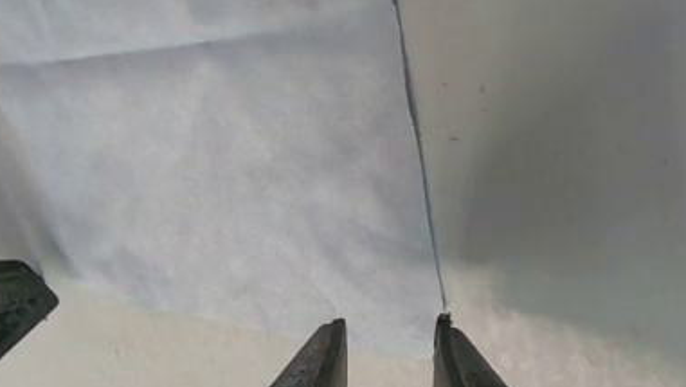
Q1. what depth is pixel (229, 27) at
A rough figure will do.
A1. The depth is 17 cm.

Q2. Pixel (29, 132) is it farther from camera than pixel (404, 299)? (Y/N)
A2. Y

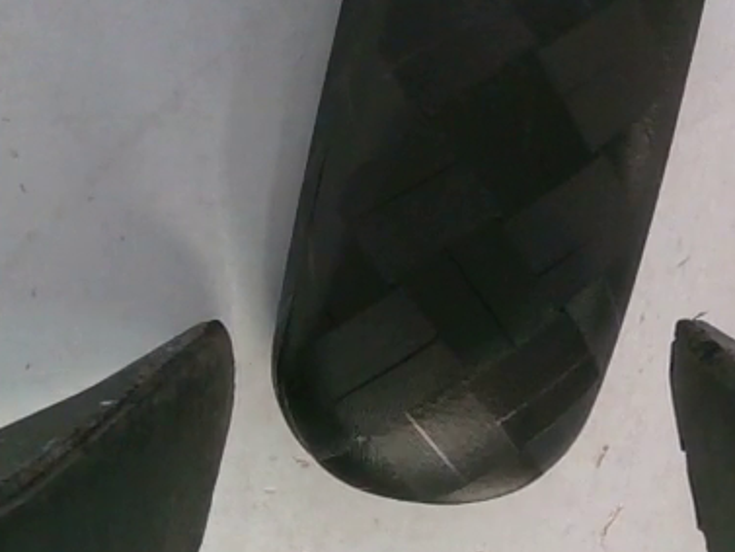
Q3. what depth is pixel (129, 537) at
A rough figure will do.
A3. The depth is 11 cm.

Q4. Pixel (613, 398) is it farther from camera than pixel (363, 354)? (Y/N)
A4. Y

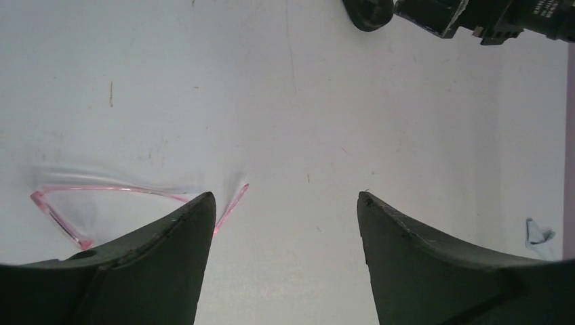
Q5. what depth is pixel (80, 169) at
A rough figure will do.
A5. The depth is 28 cm.

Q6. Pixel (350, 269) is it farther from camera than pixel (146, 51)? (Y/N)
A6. Y

